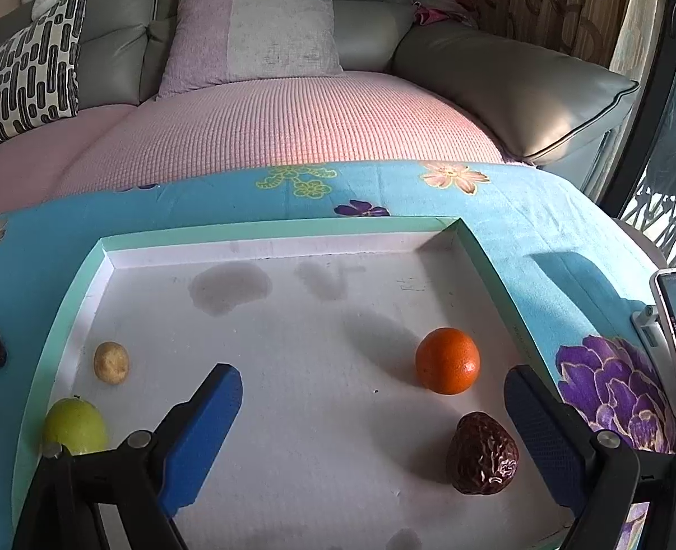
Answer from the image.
camera range to the spot at pixel (402, 128) - 449 mm
the spot at pixel (424, 63) z-depth - 674 mm
the spot at pixel (551, 422) depth from viewpoint - 69 mm
closer: the spot at pixel (243, 204) or the spot at pixel (92, 332) - the spot at pixel (92, 332)
estimated depth of the spot at pixel (635, 273) - 251 mm
lens-to-spot at pixel (304, 498) distance - 137 mm
